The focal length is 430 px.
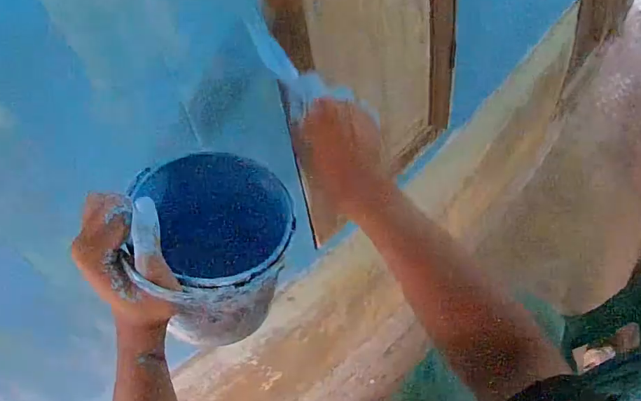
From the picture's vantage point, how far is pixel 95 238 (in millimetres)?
309

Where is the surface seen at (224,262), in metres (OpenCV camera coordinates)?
(-0.100, 0.067, 0.446)

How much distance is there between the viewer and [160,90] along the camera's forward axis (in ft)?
1.46

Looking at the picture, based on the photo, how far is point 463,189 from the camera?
4.497 ft

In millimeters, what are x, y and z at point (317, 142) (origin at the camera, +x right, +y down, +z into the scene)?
(-3, -55, 409)

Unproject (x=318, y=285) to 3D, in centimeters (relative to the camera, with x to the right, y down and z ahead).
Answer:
(-0.3, 19.5, 97.6)

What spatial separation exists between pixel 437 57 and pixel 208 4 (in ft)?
1.90

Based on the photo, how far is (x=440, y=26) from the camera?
2.646 feet

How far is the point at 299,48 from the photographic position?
563 millimetres

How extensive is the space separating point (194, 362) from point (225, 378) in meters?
0.16

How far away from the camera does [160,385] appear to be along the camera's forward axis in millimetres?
335

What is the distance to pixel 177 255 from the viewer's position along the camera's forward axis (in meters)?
0.42

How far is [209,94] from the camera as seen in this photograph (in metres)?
0.49

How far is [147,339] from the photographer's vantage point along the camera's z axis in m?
0.33
